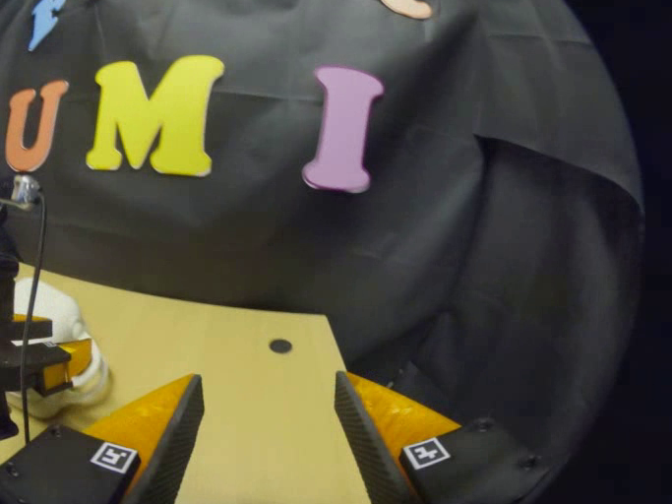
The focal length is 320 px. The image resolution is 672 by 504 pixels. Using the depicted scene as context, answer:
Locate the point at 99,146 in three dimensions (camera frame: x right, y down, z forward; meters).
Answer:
(-0.567, -0.318, 0.609)

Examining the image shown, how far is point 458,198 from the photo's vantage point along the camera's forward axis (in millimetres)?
863

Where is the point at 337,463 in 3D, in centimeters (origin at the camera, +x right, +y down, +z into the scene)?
(2.8, 39.7, 43.6)

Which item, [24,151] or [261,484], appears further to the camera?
[24,151]

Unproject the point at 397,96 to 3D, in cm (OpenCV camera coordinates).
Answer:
(17.6, -43.4, 72.0)

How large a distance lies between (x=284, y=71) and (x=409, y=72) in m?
0.318

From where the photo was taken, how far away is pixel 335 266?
85.5 cm

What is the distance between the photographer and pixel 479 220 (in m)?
0.911

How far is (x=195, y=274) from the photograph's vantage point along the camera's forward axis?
0.785 m

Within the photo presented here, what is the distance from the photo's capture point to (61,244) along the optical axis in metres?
0.675

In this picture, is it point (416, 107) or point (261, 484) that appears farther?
point (416, 107)

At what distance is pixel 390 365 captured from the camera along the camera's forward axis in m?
1.061

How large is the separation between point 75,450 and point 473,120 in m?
1.031

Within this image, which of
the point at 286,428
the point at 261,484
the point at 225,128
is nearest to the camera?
the point at 261,484

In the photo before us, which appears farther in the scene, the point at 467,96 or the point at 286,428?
the point at 467,96

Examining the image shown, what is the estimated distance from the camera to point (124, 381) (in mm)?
474

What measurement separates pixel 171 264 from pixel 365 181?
1.802ft

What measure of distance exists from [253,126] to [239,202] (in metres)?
0.206

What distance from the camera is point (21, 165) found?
54.6cm

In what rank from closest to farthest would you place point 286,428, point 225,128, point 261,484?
point 261,484, point 286,428, point 225,128

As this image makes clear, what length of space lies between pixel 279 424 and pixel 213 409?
12.7 cm

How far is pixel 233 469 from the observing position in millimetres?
375

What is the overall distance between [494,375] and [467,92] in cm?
90.6
